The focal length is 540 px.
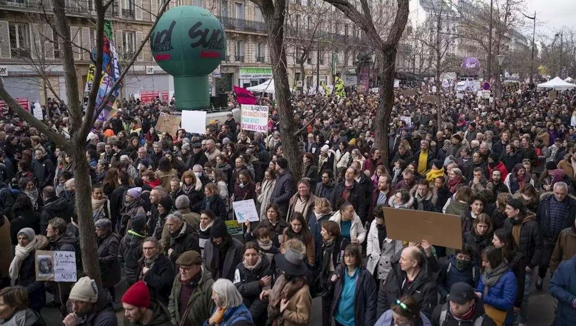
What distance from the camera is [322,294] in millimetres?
5766

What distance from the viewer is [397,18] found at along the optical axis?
11.5 metres

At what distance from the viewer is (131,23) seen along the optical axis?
38.2 metres

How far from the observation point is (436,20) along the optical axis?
1123 inches

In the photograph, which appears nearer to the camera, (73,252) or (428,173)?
(73,252)

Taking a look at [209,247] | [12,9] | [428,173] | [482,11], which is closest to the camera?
[209,247]

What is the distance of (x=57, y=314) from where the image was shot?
695cm

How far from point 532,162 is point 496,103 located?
18108 mm

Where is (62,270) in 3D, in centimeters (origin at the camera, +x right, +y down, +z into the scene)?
(-235, 112, 562)

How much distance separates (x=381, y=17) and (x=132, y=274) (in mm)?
31160

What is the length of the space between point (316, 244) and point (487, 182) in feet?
11.6

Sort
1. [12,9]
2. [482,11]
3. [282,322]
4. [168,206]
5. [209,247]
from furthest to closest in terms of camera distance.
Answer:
[482,11]
[12,9]
[168,206]
[209,247]
[282,322]

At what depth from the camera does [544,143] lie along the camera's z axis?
1422cm

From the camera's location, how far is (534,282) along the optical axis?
8047mm

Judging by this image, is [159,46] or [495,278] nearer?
[495,278]

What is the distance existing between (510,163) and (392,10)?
24790 mm

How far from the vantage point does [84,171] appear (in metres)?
5.37

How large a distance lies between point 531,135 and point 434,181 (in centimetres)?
873

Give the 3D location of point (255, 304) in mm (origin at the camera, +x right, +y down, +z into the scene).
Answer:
(-307, 1328, 5078)

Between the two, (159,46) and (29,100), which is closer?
(159,46)

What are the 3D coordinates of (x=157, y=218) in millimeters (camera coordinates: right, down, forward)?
(-1791, 758, 7402)

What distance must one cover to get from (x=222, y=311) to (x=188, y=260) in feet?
2.32

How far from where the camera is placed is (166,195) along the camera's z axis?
7.48 metres
